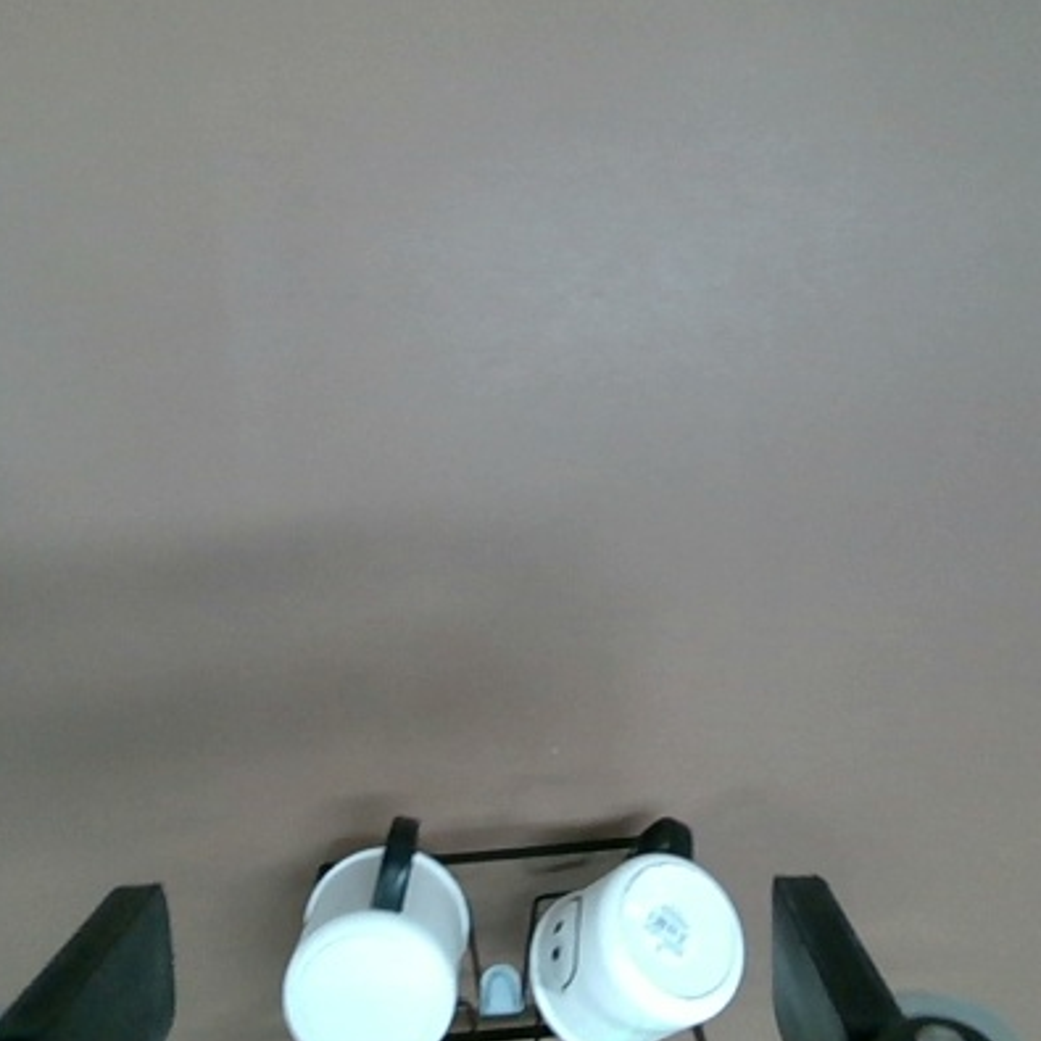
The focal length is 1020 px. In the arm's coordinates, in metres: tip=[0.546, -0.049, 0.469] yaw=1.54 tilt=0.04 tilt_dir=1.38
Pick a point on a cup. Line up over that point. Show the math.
Cup: pixel (372, 968)
Where the gripper would land: (485, 529)
Gap right in the picture ≈ -0.061 m
Gap up in the picture ≈ -0.208 m
Picture right, in the arm's axes = (cos(yaw), sin(yaw)) = (cos(1.54), sin(1.54)) = (0.031, 1.000)
Picture up, in the arm's axes = (-sin(yaw), cos(yaw)) = (-1.000, 0.031)
Move = gap right * picture right + gap up * picture up = -0.061 * (0.031, 1.000) + (-0.208) * (-1.000, 0.031) = (0.206, -0.067) m
New position = tip + move = (0.546, -0.049) + (0.206, -0.067) = (0.752, -0.116) m
Distance to move = sqrt(0.206^2 + (-0.067)^2) = 0.217 m
Lined up before the move (within 0.02 m)? 0.217 >= 0.02, so no
